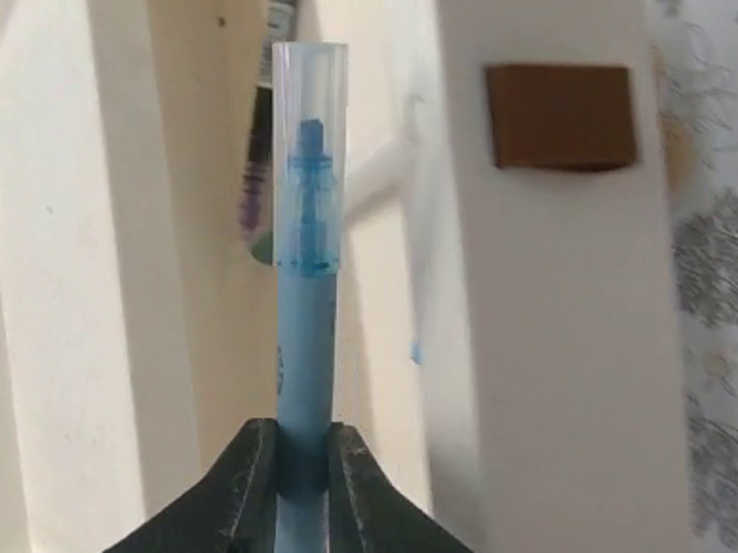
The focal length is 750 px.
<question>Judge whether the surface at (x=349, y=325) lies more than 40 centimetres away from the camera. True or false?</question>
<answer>False</answer>
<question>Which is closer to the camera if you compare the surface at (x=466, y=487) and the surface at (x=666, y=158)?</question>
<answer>Pretty sure it's the surface at (x=466, y=487).</answer>
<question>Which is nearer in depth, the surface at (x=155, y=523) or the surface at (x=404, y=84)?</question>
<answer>I'd say the surface at (x=155, y=523).</answer>
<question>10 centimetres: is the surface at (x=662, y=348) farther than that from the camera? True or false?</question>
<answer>True</answer>
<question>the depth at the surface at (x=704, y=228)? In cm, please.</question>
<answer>Depth: 33.6 centimetres.</answer>
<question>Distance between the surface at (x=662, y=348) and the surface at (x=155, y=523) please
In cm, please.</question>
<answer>Somewhere around 13.2 centimetres.</answer>
